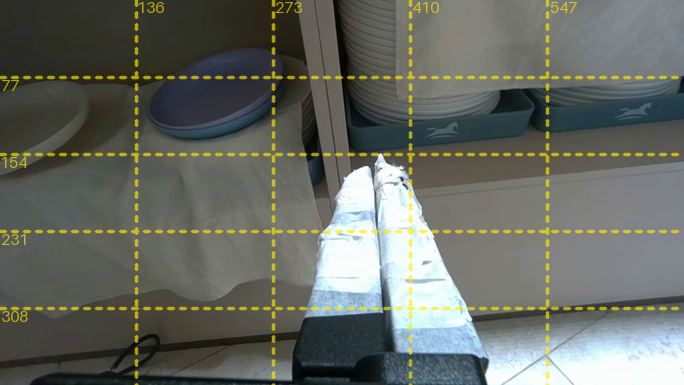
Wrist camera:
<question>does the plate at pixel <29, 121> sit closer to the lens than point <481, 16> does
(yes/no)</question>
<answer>no</answer>
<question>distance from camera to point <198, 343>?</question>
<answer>Somewhere near 27.9 inches.</answer>
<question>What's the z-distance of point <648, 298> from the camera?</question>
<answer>Somewhere near 25.4 inches.</answer>
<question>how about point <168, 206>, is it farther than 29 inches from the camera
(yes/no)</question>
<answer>no</answer>
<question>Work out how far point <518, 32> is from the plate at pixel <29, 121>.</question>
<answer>The distance is about 26.6 inches.</answer>
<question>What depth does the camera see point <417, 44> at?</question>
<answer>Its depth is about 16.2 inches.</answer>
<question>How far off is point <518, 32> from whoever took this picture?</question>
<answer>Somewhere near 16.2 inches.</answer>
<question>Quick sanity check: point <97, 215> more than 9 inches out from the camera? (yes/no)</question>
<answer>yes</answer>
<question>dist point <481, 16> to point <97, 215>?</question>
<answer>About 20.8 inches.</answer>
